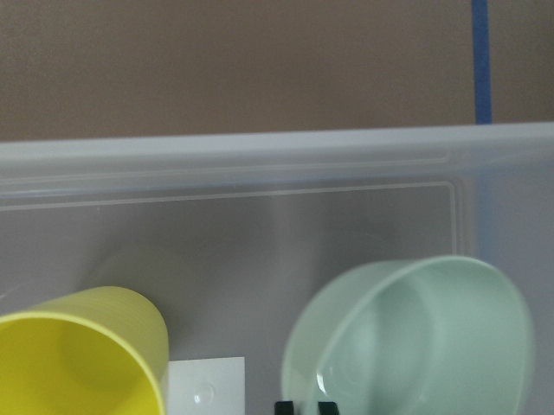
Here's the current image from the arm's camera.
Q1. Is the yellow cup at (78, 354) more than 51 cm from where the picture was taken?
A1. nope

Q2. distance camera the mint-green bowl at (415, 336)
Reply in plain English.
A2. Approximately 21.8 cm.

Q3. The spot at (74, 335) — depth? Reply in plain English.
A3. Somewhere near 21.1 cm.

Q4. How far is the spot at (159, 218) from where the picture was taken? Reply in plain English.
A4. Close to 21.7 cm.

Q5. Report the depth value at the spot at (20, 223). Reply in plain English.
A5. Around 20.7 cm.

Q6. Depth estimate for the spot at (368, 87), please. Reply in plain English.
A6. It's 23.5 cm away.

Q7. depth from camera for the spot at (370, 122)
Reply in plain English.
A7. I'd estimate 23.5 cm.

